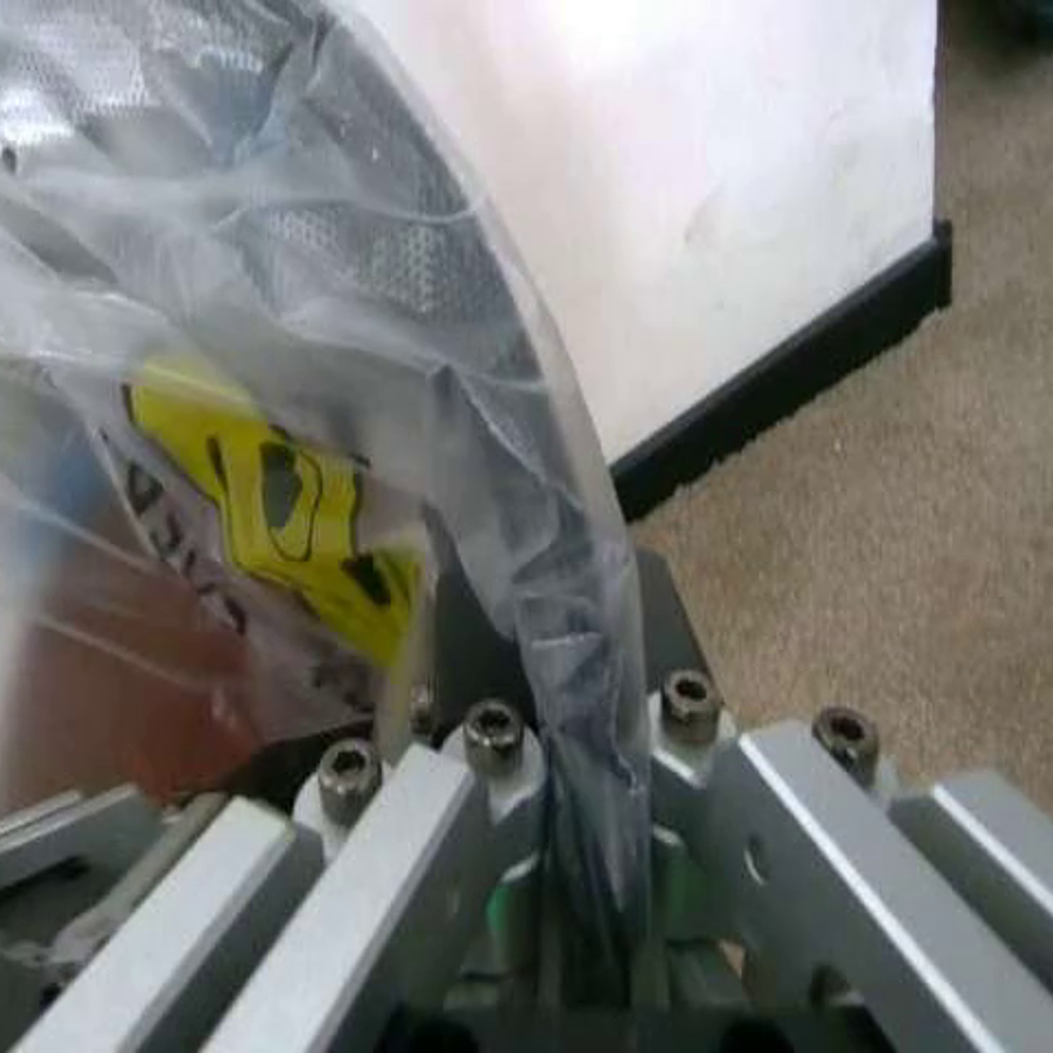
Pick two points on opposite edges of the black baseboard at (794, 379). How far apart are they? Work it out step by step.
True span ≈ 4.4 cm
Edge pixels: (774, 352), (808, 398)
Span in pixels = √((808 − 774)² + (398 − 352)²) = 57 px
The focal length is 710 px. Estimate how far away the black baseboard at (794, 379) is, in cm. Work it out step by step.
Distance from the camera = focal length × true span ÷ span in pixels = 710 × 4.4 ÷ 57 = 54.8 cm
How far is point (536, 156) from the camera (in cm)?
42.5
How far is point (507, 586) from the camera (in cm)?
10.2
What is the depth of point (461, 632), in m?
0.106
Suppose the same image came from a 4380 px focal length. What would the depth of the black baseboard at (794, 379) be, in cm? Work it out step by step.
Distance from the camera = focal length × true span ÷ span in pixels = 4380 × 4.4 ÷ 57 = 338.1 cm
